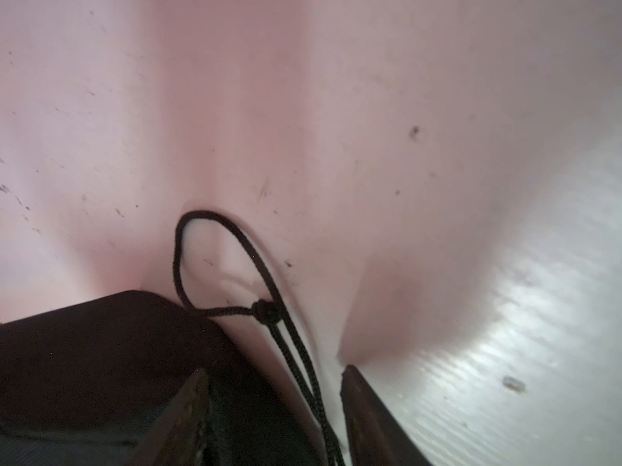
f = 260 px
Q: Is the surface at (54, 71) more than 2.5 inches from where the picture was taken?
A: yes
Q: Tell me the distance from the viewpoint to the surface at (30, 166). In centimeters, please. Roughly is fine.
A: 14 centimeters
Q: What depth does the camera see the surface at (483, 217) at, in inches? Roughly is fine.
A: 3 inches
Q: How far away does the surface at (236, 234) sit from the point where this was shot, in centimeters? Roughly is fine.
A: 10 centimeters
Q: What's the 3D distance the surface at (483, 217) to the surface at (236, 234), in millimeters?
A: 77 millimeters
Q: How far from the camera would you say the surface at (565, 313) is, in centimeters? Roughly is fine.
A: 7 centimeters
